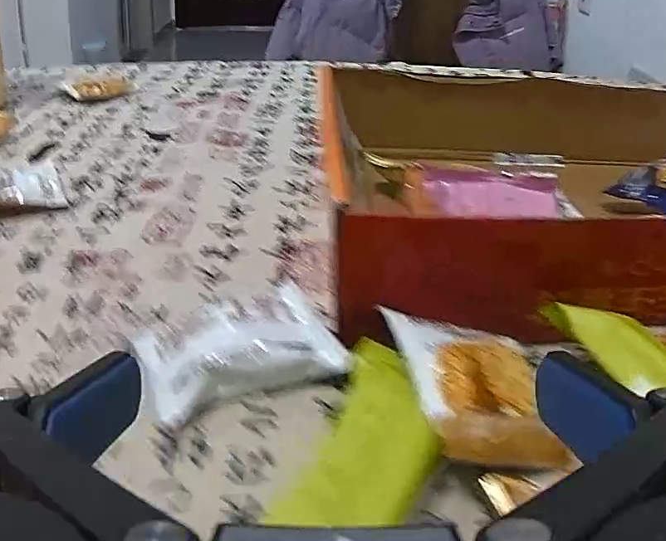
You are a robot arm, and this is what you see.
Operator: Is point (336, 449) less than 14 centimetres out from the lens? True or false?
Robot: false
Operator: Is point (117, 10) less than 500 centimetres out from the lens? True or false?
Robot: true
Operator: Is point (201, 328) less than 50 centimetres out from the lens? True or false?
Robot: true
